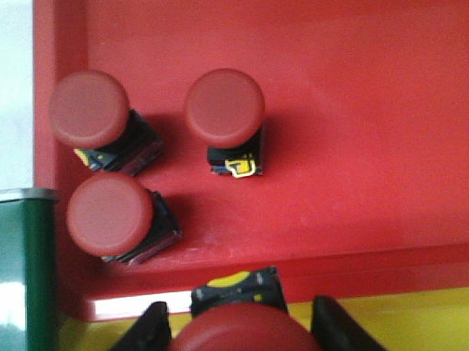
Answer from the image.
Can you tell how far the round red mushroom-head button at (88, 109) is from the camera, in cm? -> 21.4 cm
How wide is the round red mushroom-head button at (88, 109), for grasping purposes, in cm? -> 3.7 cm
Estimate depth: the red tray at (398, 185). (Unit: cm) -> 27.9 cm
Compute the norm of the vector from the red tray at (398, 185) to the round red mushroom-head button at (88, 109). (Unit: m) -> 0.181 m
